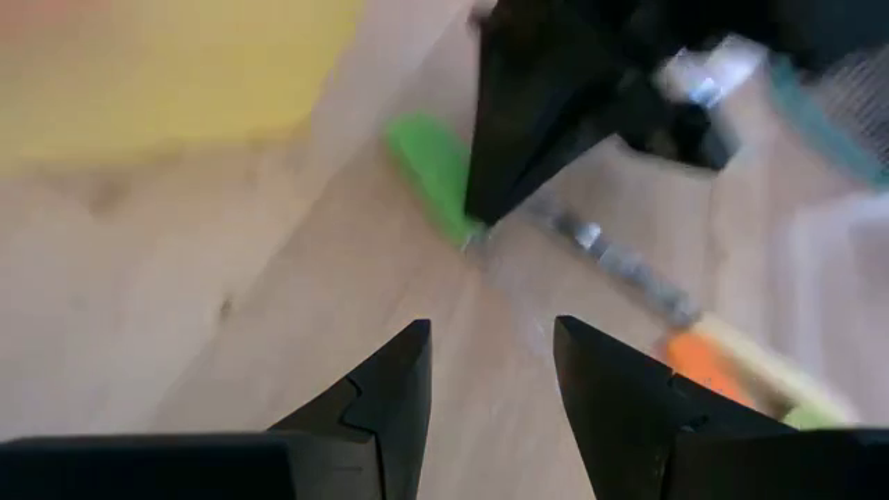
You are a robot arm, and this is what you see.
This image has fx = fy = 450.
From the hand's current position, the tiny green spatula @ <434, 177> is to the left.
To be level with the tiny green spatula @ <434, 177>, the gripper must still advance 4 inches.
